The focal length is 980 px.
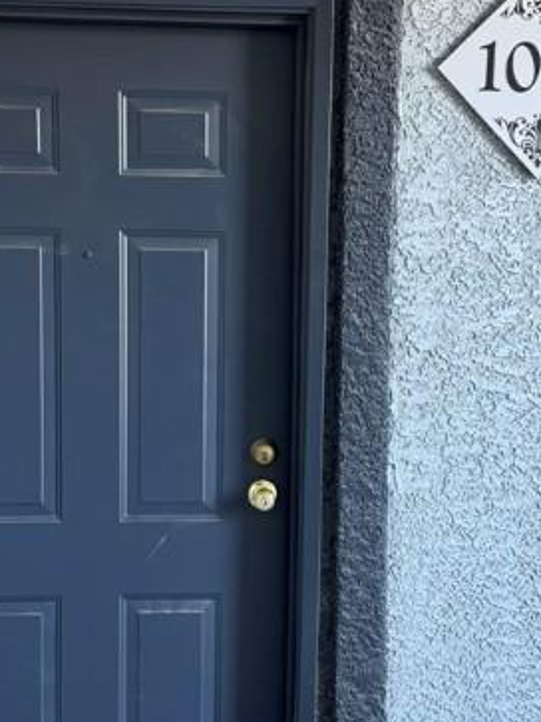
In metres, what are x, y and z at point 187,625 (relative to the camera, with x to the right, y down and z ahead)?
(-0.22, 0.70, 2.59)

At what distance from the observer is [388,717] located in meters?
2.53

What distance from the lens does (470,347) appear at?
8.00ft

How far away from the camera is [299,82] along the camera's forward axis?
2408 mm

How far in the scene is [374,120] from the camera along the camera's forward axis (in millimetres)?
2325

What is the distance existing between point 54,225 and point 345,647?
129 cm

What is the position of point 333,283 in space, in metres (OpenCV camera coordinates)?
(0.15, -0.19, 2.39)

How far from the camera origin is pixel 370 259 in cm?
237

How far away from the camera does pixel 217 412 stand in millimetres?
2526

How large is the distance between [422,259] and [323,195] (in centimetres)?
29

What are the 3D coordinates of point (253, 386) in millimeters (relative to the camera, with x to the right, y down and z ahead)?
(-45, 67, 2520)

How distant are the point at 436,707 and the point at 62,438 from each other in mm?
1190

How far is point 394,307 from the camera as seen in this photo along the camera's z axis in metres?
2.40

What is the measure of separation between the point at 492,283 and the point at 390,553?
0.72 metres

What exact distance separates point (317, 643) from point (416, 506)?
43 cm

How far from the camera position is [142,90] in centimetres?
241

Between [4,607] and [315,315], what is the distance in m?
1.12

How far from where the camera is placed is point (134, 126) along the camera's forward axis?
7.93 feet
